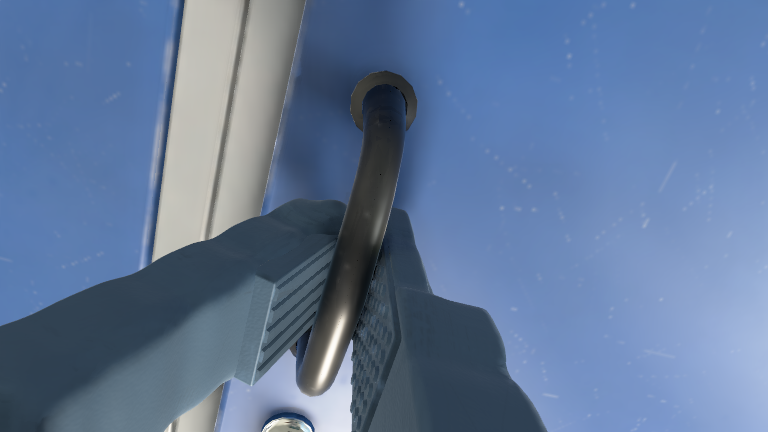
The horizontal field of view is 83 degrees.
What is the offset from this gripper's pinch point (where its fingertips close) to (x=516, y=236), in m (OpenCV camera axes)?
(0.054, -0.003, 0.012)

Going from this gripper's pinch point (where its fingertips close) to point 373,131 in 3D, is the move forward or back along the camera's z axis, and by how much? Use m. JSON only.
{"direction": "back", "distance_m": 0.035}

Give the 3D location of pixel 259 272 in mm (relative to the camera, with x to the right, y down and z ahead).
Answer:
(-25, 11, 87)

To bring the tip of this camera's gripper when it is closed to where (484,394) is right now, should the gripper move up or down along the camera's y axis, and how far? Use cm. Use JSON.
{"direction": "down", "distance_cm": 1.7}

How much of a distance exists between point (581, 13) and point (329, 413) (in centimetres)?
17.0

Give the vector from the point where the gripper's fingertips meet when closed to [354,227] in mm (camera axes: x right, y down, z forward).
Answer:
(0, -7, -40)

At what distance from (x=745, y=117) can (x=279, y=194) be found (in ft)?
0.513

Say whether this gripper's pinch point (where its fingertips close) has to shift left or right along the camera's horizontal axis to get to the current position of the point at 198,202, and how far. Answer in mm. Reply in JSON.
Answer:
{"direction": "left", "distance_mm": 65}

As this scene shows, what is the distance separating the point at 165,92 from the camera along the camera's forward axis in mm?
156

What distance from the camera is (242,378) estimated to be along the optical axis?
9.5 centimetres

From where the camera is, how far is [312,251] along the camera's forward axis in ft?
0.331

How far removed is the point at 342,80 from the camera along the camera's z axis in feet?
0.435

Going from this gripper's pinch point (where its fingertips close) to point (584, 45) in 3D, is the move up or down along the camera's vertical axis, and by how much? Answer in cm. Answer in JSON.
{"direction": "up", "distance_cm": 6.2}

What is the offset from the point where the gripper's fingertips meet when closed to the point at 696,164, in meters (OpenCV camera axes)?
(0.114, -0.028, 0.006)

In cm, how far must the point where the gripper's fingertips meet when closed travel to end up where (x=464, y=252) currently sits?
3.8

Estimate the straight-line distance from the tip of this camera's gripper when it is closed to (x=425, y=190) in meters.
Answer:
0.028

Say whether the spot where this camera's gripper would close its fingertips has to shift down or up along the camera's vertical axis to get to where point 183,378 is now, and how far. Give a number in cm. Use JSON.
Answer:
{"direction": "down", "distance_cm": 1.9}

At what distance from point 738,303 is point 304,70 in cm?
18.6

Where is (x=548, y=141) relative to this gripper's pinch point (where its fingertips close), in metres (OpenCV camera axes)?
(0.061, -0.035, 0.000)

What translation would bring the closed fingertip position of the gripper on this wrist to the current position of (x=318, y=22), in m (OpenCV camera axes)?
(-0.012, -0.066, -0.018)
